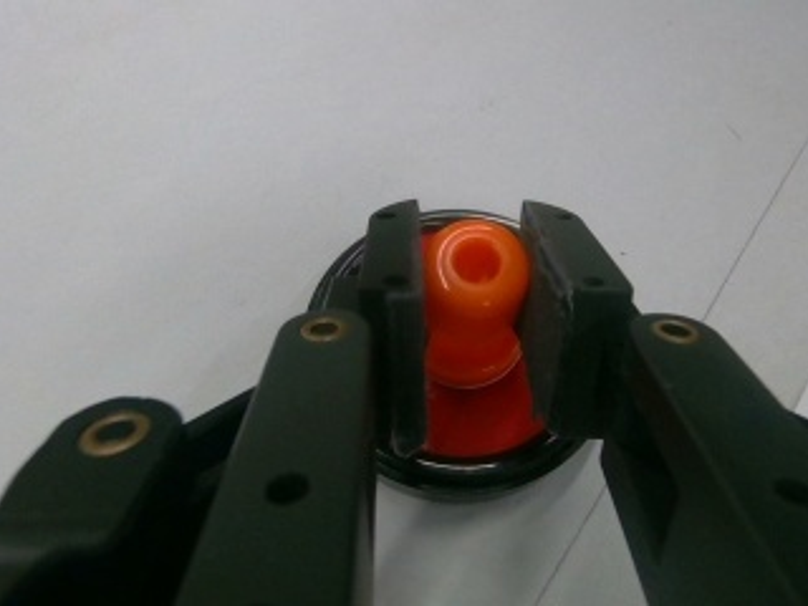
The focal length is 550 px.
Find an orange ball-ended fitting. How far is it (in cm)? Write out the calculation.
Location: (473, 253)
Opposite edges: (475, 220), (475, 387)
Span in pixels = 387 - 220 = 167 px
Real span ≈ 3.1 cm
Depth = focal length · real span / span in pixels = 550 · 3.1 / 167 = 10.2 cm
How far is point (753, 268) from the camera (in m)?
0.144
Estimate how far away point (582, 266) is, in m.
0.084
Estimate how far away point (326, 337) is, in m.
0.072
